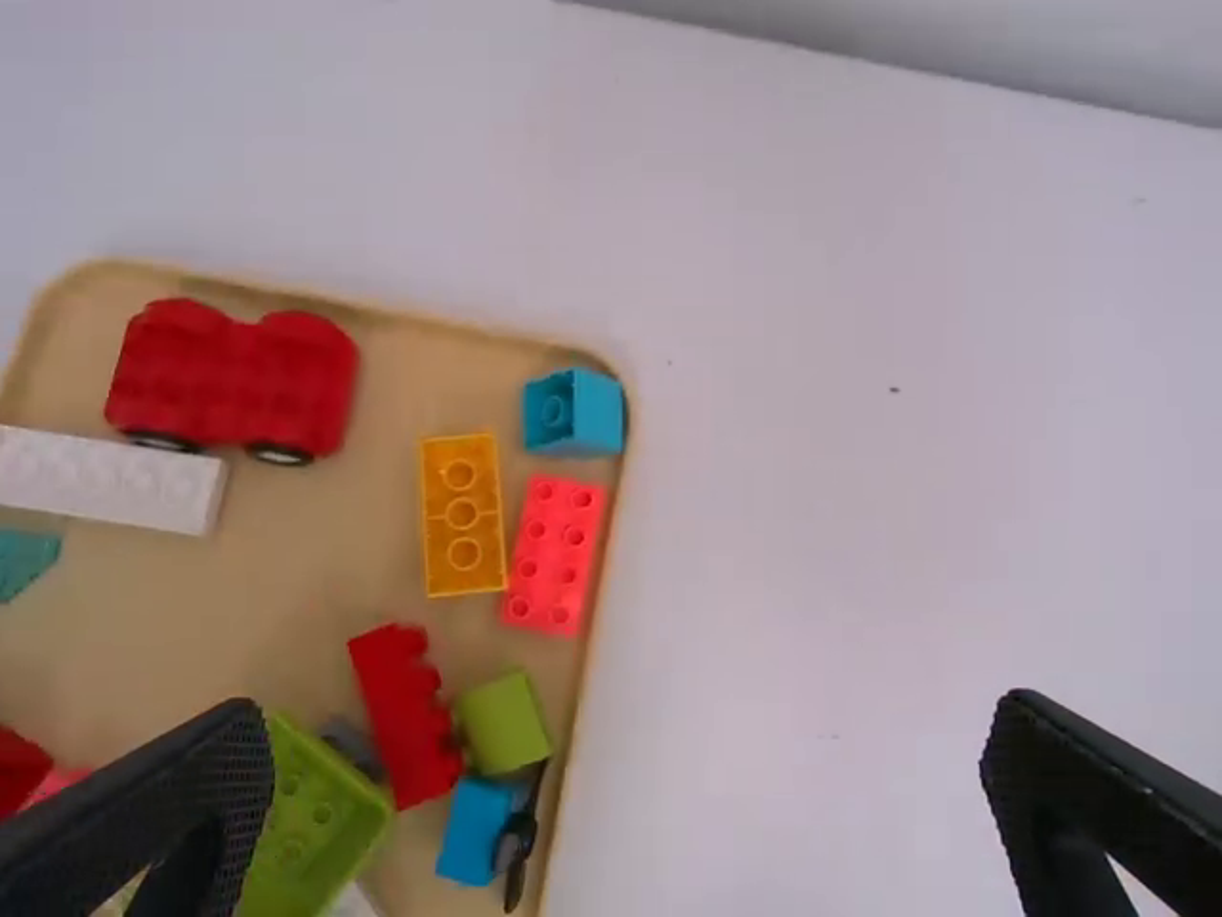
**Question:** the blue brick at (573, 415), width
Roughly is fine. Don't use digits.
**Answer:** forty-five millimetres

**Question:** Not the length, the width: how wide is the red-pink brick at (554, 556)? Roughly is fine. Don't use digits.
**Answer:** thirty-four millimetres

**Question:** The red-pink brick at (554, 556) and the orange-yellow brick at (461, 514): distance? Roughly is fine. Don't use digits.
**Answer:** forty-two millimetres

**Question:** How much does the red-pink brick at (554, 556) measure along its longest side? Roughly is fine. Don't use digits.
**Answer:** sixty-five millimetres

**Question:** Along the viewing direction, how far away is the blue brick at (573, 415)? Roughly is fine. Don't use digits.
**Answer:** three hundred five millimetres

